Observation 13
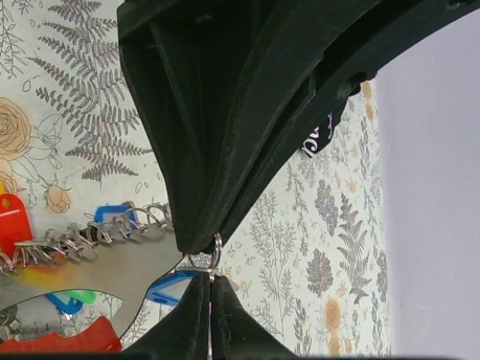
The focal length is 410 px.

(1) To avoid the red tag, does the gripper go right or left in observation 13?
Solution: Right.
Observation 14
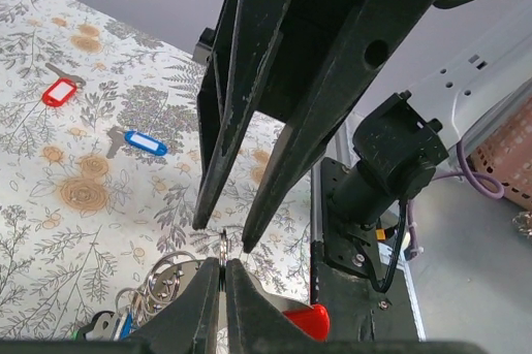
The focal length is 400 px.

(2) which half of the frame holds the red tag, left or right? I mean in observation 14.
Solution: Left.
